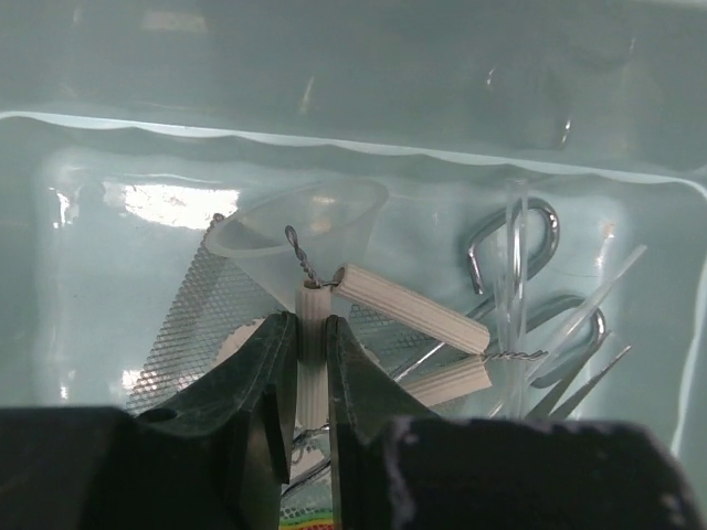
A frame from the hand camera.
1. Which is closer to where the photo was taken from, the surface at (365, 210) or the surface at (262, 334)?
the surface at (262, 334)
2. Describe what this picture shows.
A dark two-fingered gripper holds a pale ribbed rod with a twisted wire end, above a plastic bin holding similar rods, a clear funnel-like piece, wire mesh and metal tools.
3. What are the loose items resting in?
They are in a pale blue-green plastic bin.
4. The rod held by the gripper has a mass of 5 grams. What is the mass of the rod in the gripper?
5 grams
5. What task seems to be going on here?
Picking up a ribbed rod from a bin
